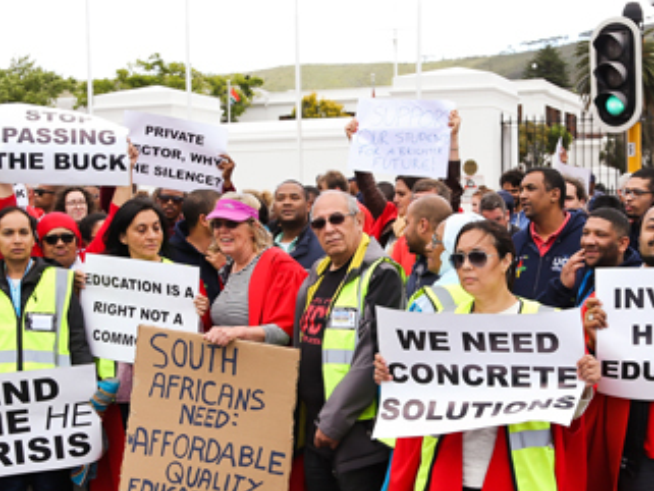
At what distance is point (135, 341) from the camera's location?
556cm

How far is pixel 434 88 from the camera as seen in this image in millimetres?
20288

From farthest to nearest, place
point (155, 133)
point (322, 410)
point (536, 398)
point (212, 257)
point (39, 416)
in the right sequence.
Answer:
1. point (155, 133)
2. point (212, 257)
3. point (39, 416)
4. point (322, 410)
5. point (536, 398)

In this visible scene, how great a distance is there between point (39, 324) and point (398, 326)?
8.07 ft

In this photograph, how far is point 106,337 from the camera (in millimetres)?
5751

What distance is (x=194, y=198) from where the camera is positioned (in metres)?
6.73

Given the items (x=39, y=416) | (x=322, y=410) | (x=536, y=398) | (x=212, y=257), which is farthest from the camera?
(x=212, y=257)

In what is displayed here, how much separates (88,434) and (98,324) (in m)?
0.61

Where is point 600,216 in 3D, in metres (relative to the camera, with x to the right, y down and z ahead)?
(1.28, -0.14, 4.58)

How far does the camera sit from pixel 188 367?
5187 millimetres

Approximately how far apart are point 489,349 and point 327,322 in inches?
44.6

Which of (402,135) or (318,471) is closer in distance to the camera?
(318,471)

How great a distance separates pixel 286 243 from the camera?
642 cm

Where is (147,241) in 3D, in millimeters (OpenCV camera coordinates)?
(-1029, -19, 5970)

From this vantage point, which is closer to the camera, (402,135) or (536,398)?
(536,398)

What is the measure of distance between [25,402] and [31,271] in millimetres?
703

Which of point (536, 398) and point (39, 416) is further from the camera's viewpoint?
point (39, 416)

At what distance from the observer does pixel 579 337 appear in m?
3.81

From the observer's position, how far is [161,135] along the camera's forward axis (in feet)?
27.1

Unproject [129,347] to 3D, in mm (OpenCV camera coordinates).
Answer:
(-1086, 570, 5693)

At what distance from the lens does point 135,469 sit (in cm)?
521

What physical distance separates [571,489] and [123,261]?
9.24 feet

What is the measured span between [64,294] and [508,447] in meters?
2.90
